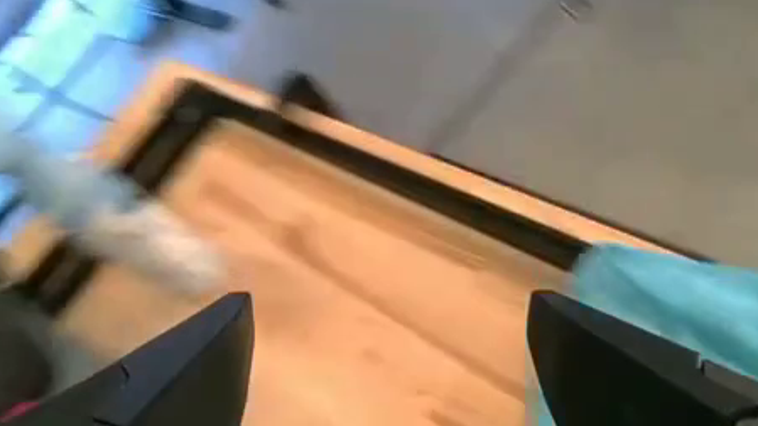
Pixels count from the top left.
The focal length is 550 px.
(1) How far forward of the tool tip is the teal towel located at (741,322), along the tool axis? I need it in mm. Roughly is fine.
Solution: 166 millimetres.
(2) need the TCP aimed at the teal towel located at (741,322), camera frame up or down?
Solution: Down.
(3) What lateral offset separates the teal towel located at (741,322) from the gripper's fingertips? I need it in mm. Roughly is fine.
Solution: 209 millimetres to the right.
